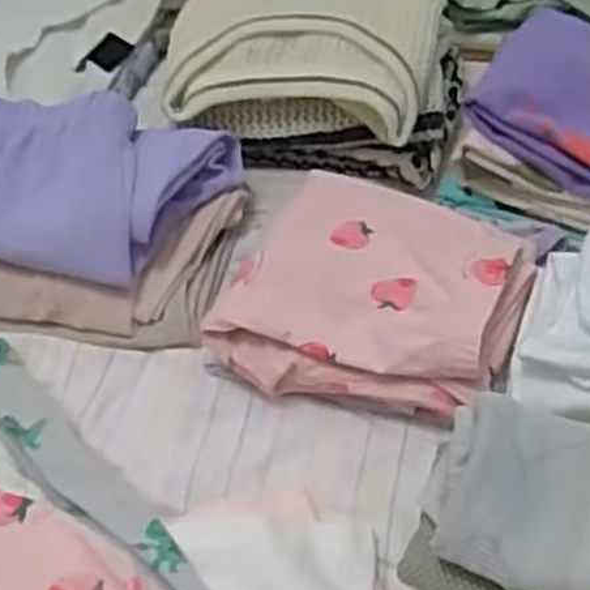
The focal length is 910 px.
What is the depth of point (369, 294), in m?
0.568
